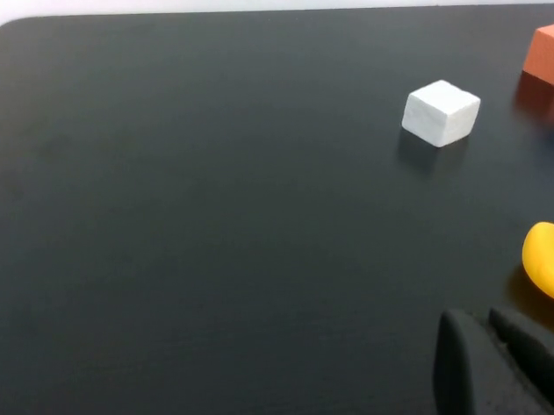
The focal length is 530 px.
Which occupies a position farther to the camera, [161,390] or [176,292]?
[176,292]

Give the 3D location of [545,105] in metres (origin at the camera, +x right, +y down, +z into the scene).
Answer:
(0.199, -0.075, 0.398)

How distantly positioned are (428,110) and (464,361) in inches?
10.97

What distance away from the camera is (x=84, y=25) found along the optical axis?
1.644ft

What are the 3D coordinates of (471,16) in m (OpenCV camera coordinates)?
(0.196, -0.194, 0.546)

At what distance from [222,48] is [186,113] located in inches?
4.68

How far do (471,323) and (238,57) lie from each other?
15.27 inches

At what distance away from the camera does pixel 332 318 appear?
23.5 cm

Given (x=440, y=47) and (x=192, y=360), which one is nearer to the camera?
(x=192, y=360)

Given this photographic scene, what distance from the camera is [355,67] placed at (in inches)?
17.51

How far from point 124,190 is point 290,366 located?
148 millimetres

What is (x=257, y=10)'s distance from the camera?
1.790 feet

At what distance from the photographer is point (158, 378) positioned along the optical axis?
0.210 meters

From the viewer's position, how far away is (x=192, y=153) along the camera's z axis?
33.6 centimetres

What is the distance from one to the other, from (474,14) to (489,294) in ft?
1.307

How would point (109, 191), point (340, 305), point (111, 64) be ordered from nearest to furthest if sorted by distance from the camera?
point (340, 305) → point (109, 191) → point (111, 64)

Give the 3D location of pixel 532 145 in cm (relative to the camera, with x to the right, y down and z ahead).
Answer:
(16.8, -4.1, 35.4)

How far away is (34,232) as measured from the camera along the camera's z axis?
0.902ft

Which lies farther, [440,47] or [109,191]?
[440,47]

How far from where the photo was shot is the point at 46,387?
20.6cm

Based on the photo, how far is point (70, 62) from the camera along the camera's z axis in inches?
17.18

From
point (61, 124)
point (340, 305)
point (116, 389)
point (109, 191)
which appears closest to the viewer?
point (116, 389)

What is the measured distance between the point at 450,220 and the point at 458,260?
0.101ft
